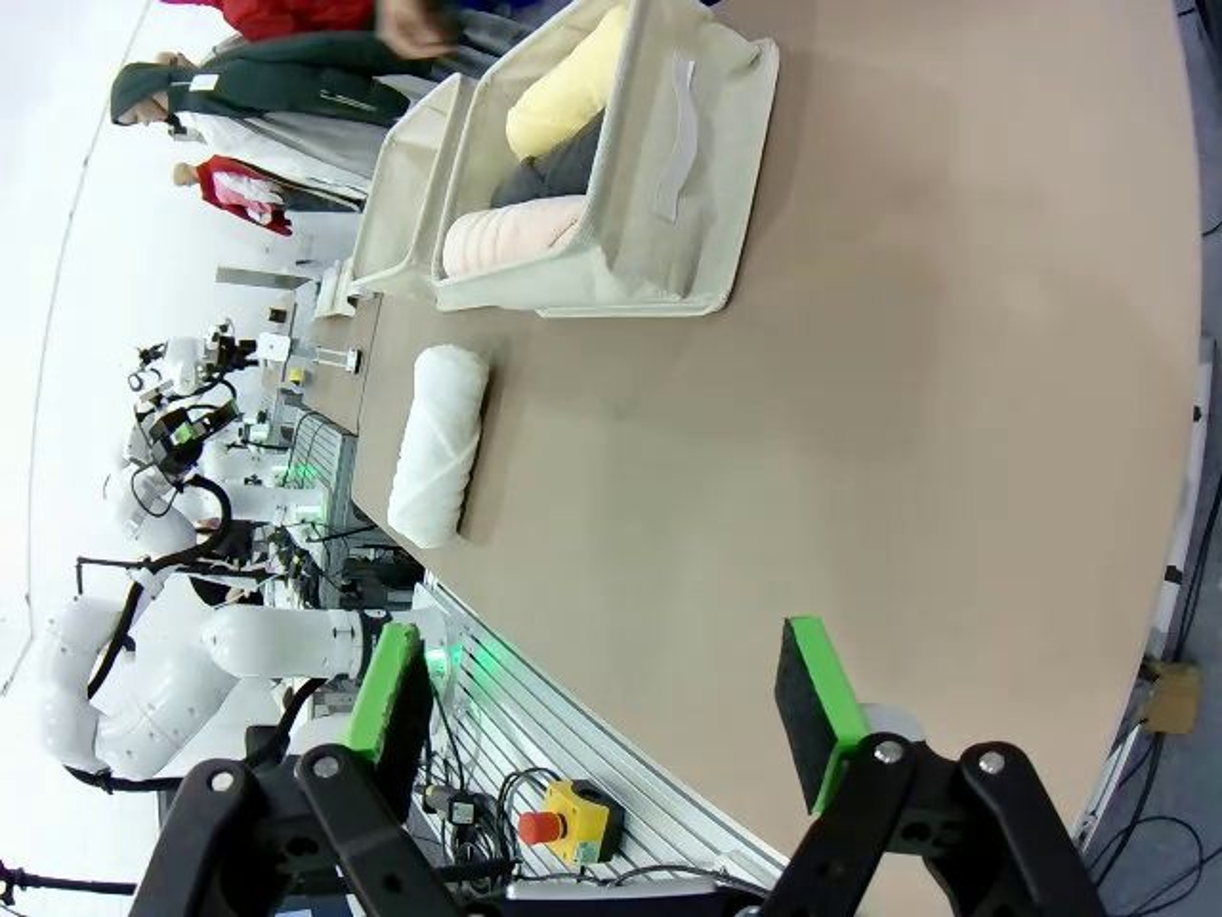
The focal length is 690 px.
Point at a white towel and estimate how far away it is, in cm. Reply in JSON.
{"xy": [440, 444], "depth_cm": 71.0}
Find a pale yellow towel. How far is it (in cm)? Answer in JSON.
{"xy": [566, 86], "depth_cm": 48.1}
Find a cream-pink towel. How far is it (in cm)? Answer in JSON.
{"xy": [506, 239], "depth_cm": 50.1}
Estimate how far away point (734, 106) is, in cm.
43.2
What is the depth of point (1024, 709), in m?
0.261
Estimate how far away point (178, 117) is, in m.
1.641
